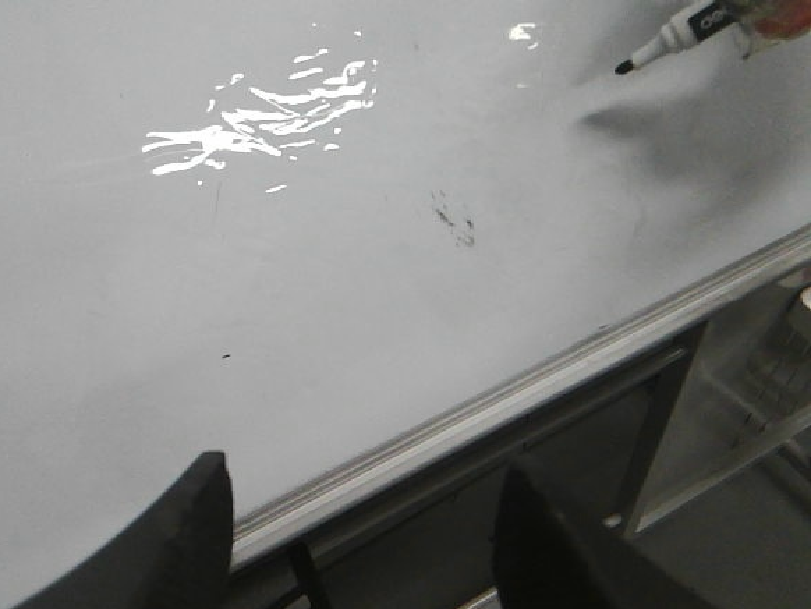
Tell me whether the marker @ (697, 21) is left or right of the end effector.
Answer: Right
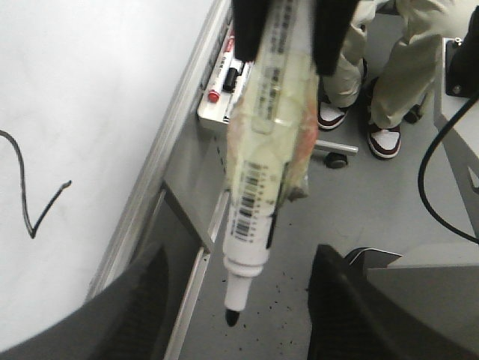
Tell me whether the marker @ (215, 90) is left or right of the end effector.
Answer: Left
